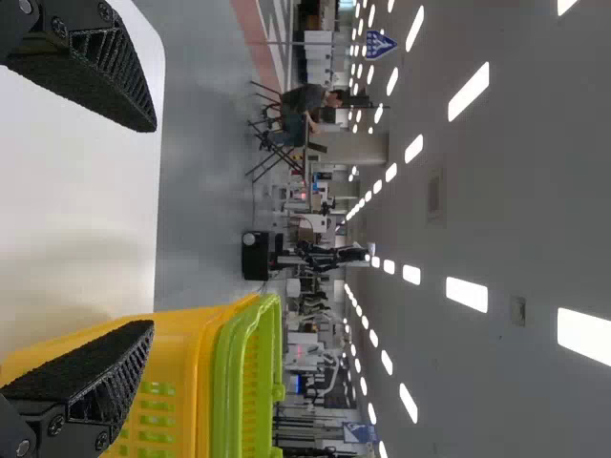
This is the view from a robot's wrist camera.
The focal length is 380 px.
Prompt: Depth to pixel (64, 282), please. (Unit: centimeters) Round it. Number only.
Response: 40

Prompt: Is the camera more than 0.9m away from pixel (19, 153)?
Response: No.

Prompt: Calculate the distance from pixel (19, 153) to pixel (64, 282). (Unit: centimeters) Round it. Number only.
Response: 14

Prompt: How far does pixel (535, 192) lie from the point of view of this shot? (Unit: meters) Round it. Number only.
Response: 3.09

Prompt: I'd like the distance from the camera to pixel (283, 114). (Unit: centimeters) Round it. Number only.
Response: 466

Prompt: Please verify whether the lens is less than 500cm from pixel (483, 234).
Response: Yes.

